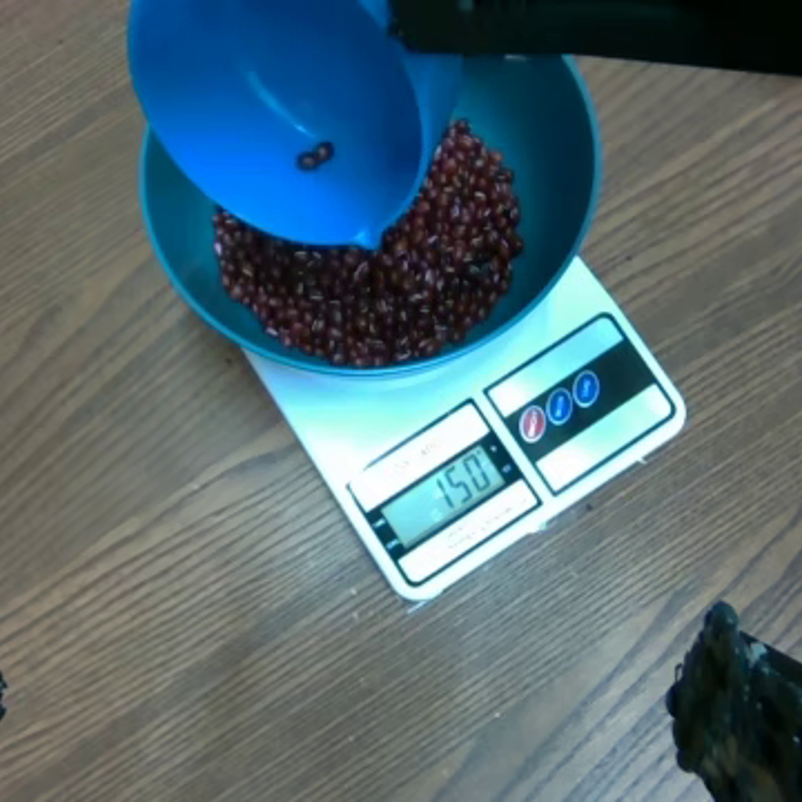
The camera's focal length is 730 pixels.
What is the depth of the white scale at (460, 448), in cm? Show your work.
Real span ~ 15.2 cm
Edge pixels: (328, 484), (614, 302)
Span in the image = sqrt((614 - 328)**2 + (484 - 302)**2) = 339 px
Distance from the camera = focal length * real span / span in the image = 730 * 15.2 / 339 = 32.7 cm
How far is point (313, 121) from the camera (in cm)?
21.9
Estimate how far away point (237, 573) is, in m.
0.331
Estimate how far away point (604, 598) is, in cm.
31.6
